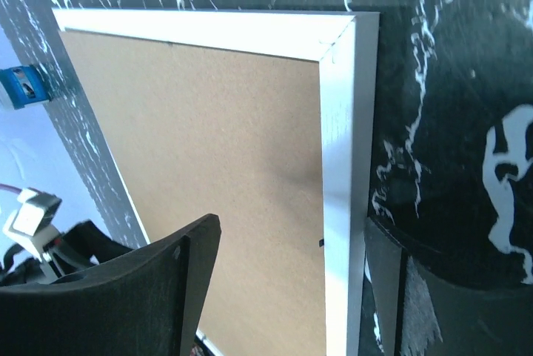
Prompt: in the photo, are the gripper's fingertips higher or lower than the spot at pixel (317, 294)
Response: higher

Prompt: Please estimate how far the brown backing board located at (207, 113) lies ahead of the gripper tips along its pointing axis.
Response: approx. 7.6 centimetres

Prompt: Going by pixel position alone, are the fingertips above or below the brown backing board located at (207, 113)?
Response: below

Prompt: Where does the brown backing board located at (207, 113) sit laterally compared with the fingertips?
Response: 5.2 centimetres left

